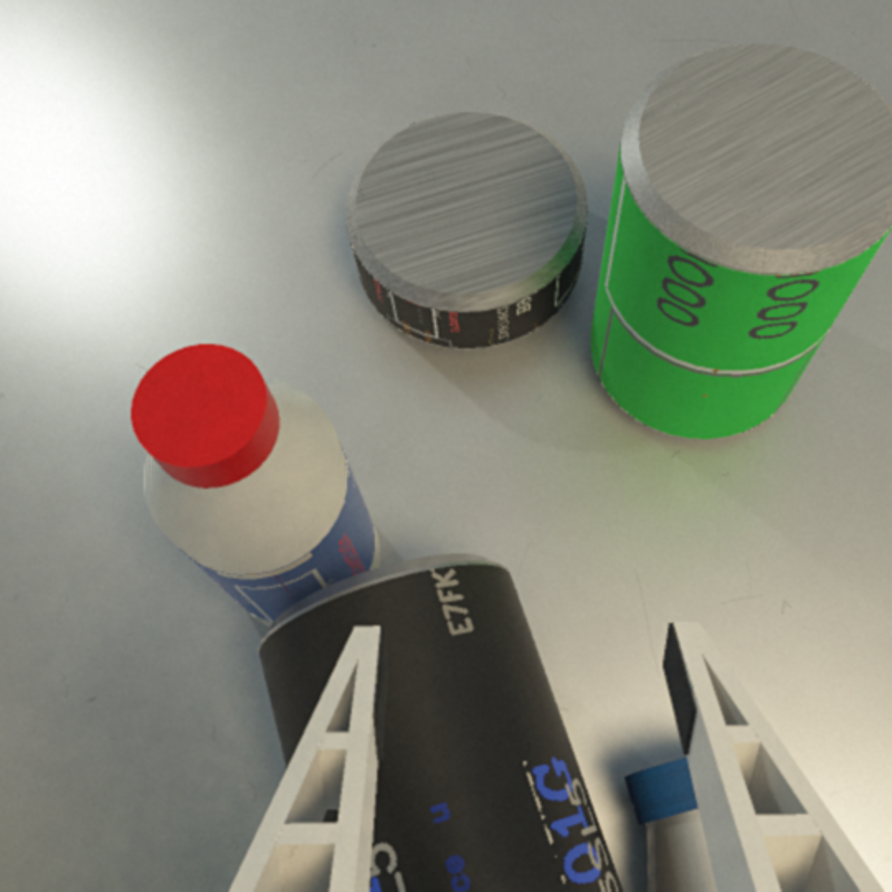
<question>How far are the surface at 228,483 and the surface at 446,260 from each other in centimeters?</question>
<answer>13.7</answer>
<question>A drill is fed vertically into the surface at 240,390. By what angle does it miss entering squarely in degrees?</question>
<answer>0</answer>
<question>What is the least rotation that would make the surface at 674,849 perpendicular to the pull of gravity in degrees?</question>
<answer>42</answer>
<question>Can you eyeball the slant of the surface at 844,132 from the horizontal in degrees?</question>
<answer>0</answer>
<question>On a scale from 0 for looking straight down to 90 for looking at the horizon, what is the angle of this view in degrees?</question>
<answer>23</answer>
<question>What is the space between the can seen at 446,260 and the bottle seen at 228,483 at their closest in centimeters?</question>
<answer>6.3</answer>
